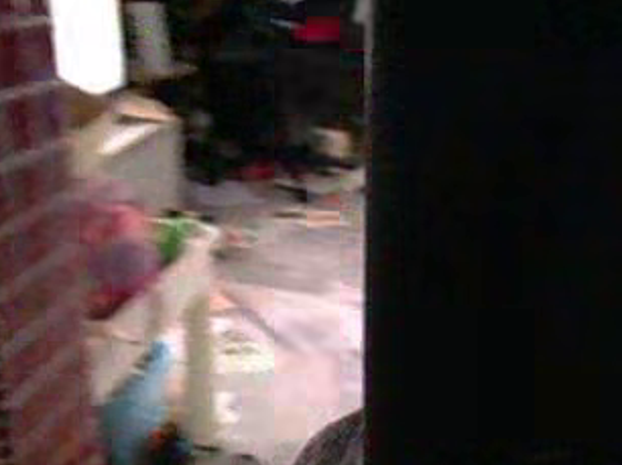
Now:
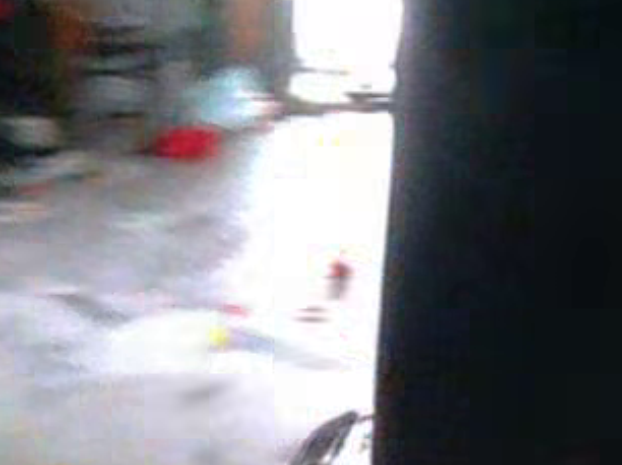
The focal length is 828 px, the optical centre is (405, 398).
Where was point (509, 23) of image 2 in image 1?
moved
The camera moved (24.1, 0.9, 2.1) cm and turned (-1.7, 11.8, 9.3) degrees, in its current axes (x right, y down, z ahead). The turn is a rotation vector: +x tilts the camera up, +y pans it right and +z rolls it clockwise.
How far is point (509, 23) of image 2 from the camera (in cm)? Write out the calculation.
Same point in image 1: it moved, so can't triangulate
Estimated depth ≈ 6.4 cm
